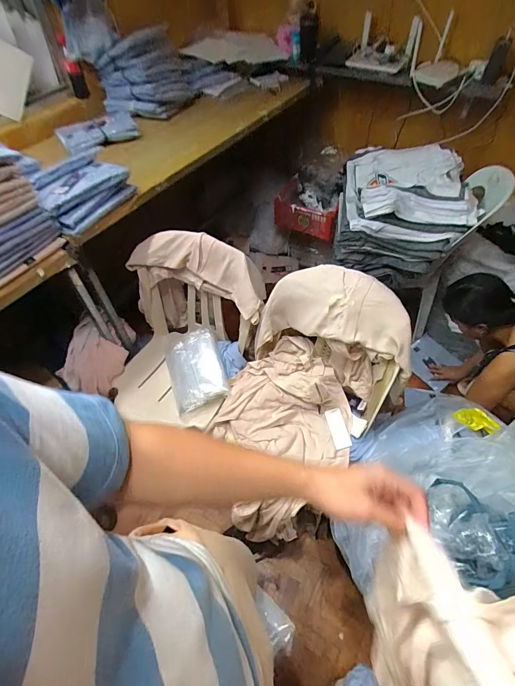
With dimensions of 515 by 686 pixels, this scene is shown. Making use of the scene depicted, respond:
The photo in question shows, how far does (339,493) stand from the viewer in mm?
402

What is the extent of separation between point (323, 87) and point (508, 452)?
1.609m

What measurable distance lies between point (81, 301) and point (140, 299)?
231 millimetres

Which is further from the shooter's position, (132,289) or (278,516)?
(132,289)

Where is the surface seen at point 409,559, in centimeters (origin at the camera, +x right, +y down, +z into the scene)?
(16.1, 22.9, 37.2)

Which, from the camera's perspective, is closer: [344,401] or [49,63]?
[344,401]

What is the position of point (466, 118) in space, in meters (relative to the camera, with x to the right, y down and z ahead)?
(0.809, -0.870, 1.363)

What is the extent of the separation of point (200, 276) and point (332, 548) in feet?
3.277

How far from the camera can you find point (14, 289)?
2.693ft

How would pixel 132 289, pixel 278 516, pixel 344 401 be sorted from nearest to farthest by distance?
pixel 278 516
pixel 344 401
pixel 132 289

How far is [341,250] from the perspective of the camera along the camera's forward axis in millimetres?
1312

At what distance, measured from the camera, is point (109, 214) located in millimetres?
913

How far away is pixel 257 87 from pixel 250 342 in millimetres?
1102

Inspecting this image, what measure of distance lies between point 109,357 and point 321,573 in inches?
39.56

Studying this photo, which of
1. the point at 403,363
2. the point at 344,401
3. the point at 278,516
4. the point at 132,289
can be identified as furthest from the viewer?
the point at 132,289

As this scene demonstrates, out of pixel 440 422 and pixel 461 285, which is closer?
pixel 440 422

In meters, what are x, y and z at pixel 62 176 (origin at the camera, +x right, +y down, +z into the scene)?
(-0.474, -0.403, 0.853)

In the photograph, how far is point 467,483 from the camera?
2.665 feet

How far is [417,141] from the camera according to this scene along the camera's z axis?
1464mm

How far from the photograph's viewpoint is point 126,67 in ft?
3.641

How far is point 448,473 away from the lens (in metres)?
0.824

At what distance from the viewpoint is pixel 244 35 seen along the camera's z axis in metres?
1.335

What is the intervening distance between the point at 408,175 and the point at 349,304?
83.3 centimetres
